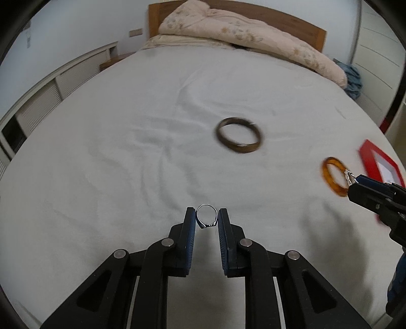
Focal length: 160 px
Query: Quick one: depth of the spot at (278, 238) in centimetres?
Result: 14.5 cm from the camera.
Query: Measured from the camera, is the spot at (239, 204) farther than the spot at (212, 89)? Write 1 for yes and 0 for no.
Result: 0
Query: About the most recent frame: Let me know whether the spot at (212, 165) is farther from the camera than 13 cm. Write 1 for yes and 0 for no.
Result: 1
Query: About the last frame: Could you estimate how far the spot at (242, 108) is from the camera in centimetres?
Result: Somewhere near 29.4 cm.
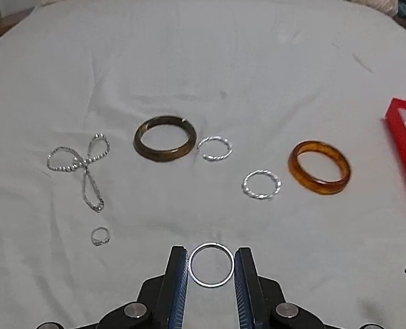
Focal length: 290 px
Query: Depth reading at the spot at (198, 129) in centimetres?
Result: The depth is 36.3 cm.
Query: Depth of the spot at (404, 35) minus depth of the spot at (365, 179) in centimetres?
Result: About 52.5 cm further away.
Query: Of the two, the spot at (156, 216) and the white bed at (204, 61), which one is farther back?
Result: The white bed at (204, 61), by depth.
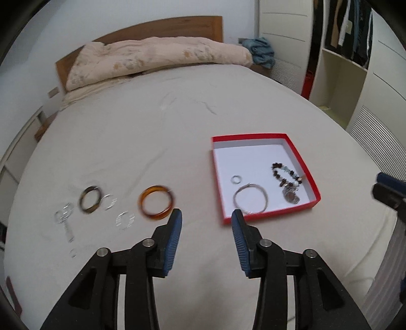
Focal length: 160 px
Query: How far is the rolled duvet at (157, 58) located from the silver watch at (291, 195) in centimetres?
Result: That's roughly 123.3 cm.
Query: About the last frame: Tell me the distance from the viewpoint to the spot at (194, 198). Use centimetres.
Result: 31.1 cm or so.
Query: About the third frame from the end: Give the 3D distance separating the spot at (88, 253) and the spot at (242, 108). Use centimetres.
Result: About 35.0 cm.
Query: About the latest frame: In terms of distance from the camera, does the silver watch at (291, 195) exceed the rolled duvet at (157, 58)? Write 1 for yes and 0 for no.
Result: 0
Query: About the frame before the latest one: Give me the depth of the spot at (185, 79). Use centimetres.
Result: Its depth is about 45.5 cm.
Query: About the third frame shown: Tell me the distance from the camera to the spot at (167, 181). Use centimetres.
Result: Estimated at 33.8 cm.
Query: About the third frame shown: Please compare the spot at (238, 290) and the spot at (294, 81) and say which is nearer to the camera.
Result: The spot at (238, 290) is the nearer one.
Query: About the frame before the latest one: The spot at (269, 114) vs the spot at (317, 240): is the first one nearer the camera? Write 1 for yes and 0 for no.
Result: 0
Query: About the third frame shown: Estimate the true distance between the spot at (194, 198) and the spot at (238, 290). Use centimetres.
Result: Looks like 19.6 cm.
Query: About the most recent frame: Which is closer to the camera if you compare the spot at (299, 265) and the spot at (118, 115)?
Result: That's the spot at (299, 265).
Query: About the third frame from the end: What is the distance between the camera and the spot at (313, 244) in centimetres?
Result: Maybe 13.7 cm.
